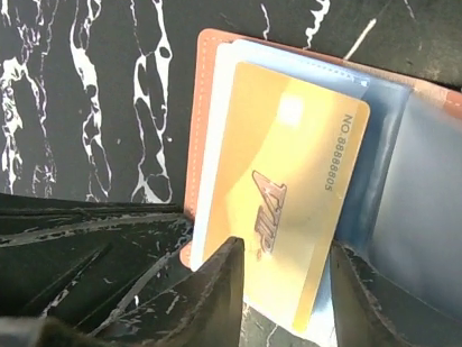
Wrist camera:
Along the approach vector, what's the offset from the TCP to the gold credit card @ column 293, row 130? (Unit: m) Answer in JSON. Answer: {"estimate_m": 0.026}
